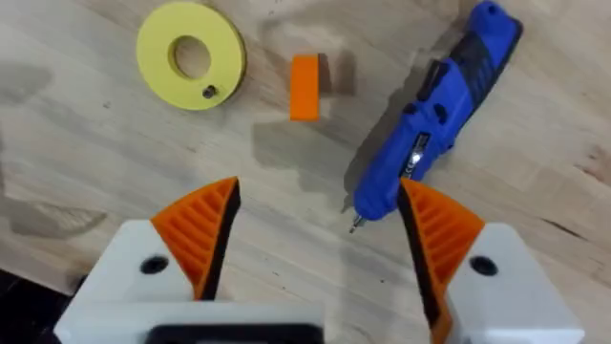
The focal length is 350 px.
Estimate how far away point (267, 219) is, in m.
0.371
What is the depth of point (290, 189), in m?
0.358
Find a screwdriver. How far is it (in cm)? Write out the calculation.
Position in the image: (434, 120)
Edge pixels: (408, 103), (456, 137)
Apparent span = sqrt((456 - 408)^2 + (137 - 103)^2) = 59 px
Real span: about 5.0 cm
Depth = focal length * real span / apparent span = 350 * 5.0 / 59 = 29.7 cm
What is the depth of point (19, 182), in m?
0.357
